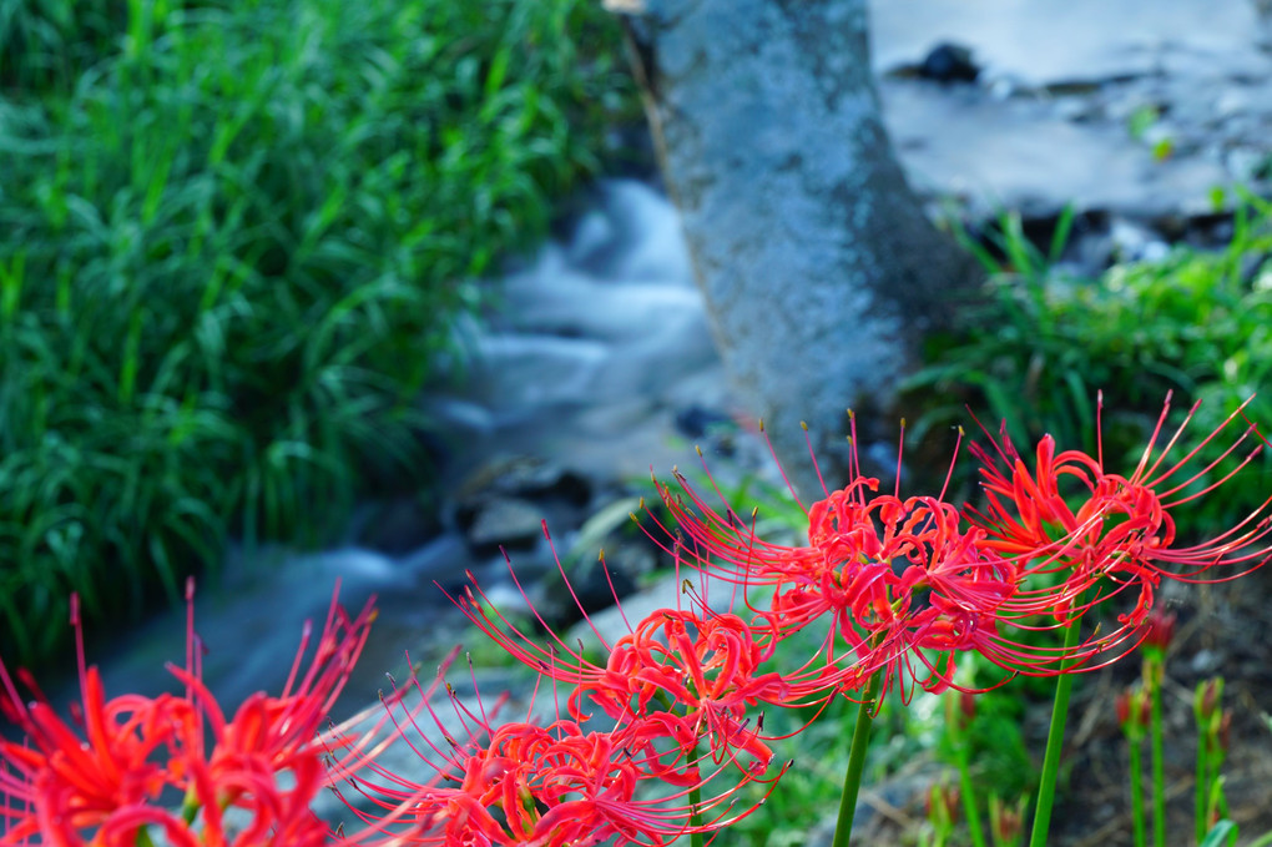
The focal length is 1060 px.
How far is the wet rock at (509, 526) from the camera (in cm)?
455.9
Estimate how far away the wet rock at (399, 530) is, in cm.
469.5
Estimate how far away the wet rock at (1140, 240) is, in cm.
491.8
